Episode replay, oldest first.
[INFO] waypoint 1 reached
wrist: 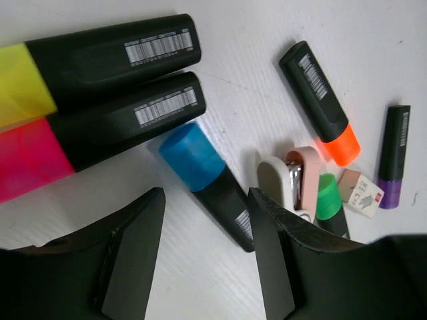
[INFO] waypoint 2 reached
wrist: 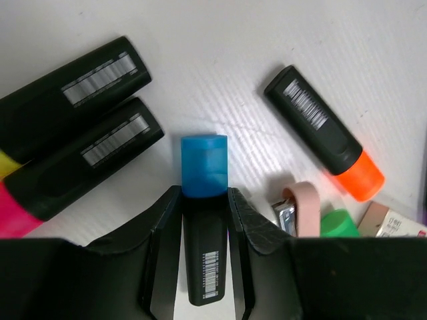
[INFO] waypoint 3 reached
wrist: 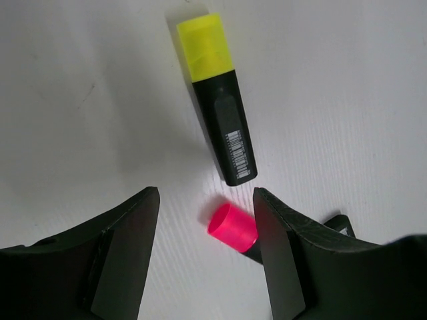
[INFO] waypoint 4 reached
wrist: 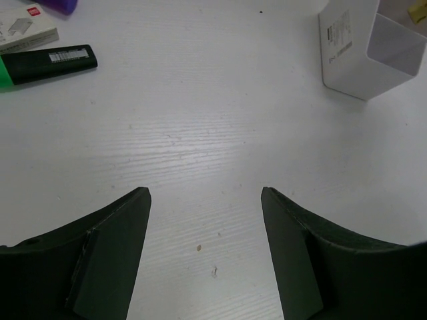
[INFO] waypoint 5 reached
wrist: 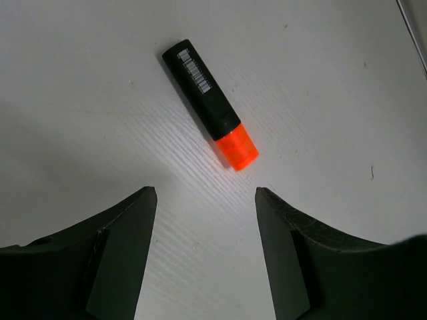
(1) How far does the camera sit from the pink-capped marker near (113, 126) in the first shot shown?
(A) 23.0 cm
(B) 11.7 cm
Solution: B
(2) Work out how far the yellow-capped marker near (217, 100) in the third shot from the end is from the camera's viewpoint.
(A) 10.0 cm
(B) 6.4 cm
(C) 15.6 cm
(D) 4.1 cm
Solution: C
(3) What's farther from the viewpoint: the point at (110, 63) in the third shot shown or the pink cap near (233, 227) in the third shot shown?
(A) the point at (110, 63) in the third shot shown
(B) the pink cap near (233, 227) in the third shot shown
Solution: B
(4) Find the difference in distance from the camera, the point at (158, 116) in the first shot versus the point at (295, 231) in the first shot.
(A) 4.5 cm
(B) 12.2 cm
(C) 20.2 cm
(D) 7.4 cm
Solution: A
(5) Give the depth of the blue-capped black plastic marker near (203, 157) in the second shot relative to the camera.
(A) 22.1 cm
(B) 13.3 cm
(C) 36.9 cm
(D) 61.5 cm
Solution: B
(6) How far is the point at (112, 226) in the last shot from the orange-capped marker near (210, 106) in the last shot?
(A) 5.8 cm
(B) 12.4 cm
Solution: B
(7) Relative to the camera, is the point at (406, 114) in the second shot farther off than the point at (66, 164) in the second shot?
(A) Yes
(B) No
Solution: A
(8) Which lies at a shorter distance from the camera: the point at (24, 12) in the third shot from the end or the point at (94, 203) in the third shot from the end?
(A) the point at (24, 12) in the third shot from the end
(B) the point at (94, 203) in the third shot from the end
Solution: A
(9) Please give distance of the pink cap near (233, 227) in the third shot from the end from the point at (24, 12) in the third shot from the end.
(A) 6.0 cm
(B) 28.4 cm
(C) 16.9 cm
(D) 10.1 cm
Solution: C
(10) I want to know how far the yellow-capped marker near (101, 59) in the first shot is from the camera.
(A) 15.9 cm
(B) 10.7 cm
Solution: B
